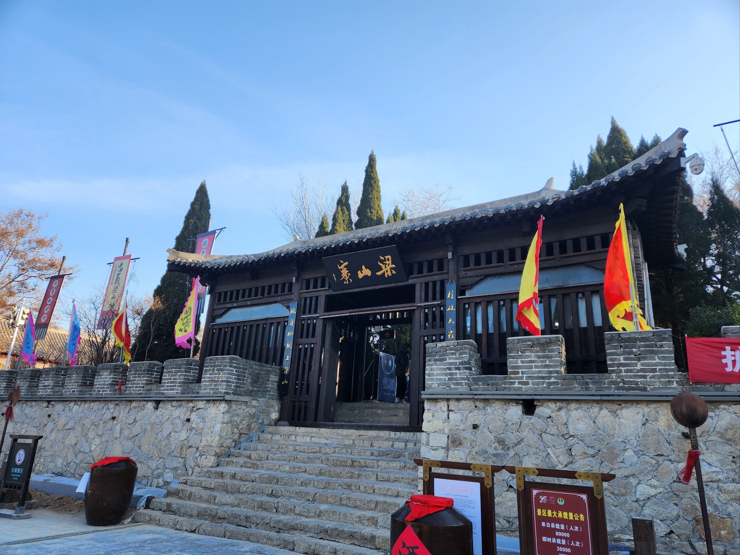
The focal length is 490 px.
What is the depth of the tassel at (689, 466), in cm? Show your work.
Endpoints: (698, 449), (685, 483)
True span ≈ 40.1 cm
Span in the image = √((698 − 685)² + (483 − 449)²) = 36 px
Distance from the camera = focal length × true span / span in the image = 490 × 40.1 / 36 = 545.8 cm
